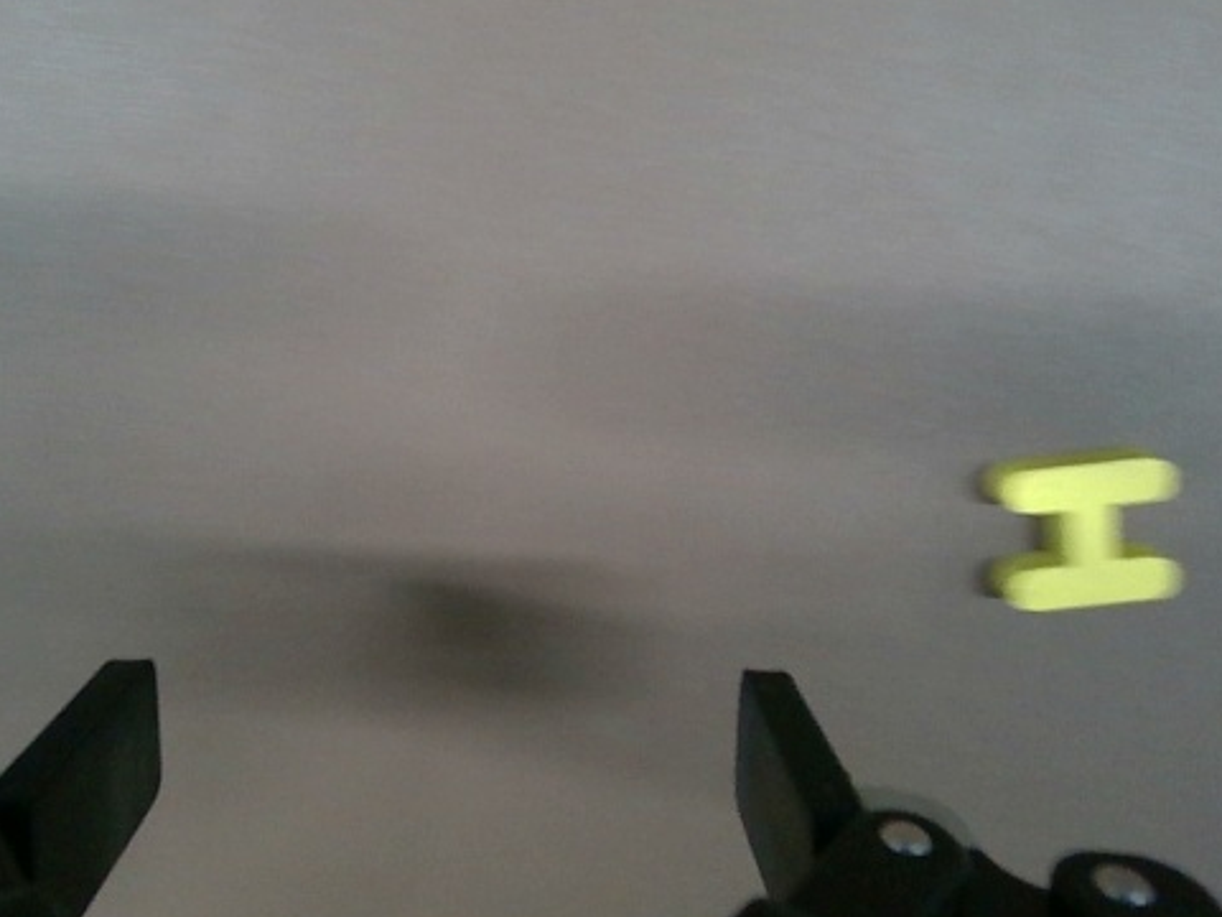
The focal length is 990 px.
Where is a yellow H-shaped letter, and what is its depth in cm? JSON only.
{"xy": [1078, 492], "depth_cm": 19.4}
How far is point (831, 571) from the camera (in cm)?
20.4
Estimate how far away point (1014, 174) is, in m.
0.19
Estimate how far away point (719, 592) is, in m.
0.20
